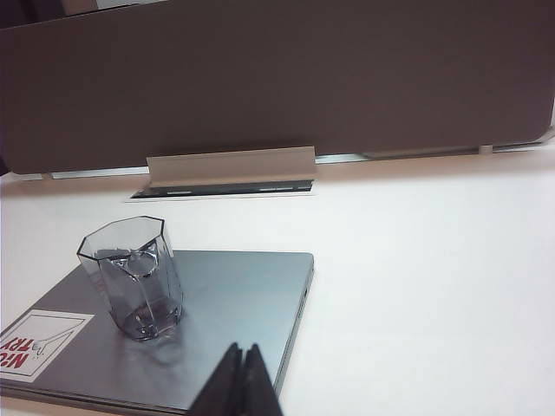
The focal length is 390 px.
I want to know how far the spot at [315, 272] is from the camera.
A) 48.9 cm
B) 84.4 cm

A) 48.9 cm

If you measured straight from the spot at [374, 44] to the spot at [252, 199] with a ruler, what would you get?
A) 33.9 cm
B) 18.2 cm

A) 33.9 cm

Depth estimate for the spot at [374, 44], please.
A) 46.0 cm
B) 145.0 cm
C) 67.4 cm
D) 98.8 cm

C) 67.4 cm

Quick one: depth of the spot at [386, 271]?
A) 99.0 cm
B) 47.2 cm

B) 47.2 cm

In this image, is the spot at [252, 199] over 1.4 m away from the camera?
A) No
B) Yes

A) No

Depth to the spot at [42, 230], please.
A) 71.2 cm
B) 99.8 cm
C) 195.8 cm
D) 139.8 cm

A) 71.2 cm

